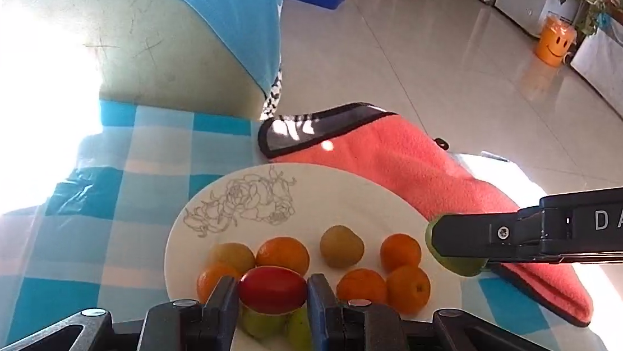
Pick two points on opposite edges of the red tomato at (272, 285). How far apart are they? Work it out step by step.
Real size ≈ 1.7 cm
Edge pixels: (272, 266), (272, 314)
Size in the image = 314 − 266 = 48 px
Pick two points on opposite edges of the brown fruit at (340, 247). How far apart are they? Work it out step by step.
Real size ≈ 2.9 cm
Edge pixels: (326, 263), (354, 233)
Size in the image = √((354 − 326)² + (263 − 233)²) = 41 px
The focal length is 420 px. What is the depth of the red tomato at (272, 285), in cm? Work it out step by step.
Distance from the camera = focal length × real size / size in the image = 420 × 1.7 / 48 = 14.9 cm
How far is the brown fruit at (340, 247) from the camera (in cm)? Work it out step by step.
Distance from the camera = focal length × real size / size in the image = 420 × 2.9 / 41 = 29.7 cm
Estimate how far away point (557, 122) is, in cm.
143.5
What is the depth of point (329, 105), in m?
1.13
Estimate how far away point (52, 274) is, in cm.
25.0
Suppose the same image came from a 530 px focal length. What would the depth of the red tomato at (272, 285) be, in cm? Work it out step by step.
Distance from the camera = focal length × real size / size in the image = 530 × 1.7 / 48 = 18.8 cm
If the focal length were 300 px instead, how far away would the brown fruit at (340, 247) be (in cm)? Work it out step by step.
Distance from the camera = focal length × real size / size in the image = 300 × 2.9 / 41 = 21.2 cm
